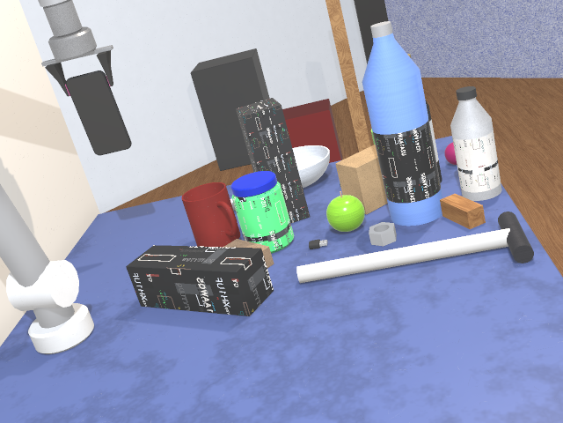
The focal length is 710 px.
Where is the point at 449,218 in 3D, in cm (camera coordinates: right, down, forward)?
(26.2, 1.2, 110.4)

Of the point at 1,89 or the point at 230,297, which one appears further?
the point at 1,89

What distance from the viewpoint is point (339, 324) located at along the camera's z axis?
906 mm

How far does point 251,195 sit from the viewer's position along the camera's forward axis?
3.653ft

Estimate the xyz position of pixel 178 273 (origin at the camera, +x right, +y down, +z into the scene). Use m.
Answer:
(-0.149, 0.089, 1.017)

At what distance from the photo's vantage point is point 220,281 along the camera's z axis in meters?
0.98

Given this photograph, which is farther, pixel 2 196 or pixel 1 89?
pixel 1 89

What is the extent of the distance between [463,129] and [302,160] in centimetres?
44.5

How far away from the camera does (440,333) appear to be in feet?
2.73

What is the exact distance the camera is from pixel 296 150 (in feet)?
4.84

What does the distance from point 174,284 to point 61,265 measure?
16.4cm

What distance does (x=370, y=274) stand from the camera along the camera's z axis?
100.6 centimetres

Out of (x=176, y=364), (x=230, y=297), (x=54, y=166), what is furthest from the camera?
(x=54, y=166)

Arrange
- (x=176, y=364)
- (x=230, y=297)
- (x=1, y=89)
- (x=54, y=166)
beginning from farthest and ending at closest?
(x=54, y=166) > (x=1, y=89) > (x=230, y=297) > (x=176, y=364)

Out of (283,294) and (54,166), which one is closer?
(283,294)

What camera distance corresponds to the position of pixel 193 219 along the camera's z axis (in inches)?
47.68

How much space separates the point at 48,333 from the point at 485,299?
1.992 feet

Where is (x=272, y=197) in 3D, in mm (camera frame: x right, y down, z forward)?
(-15, -22, 1121)

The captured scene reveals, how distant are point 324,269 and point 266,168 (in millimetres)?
262

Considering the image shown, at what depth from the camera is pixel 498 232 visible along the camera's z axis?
3.189 feet

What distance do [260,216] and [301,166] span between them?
0.37 metres

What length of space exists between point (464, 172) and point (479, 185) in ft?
0.10

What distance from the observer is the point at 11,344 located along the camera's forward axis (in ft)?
3.58
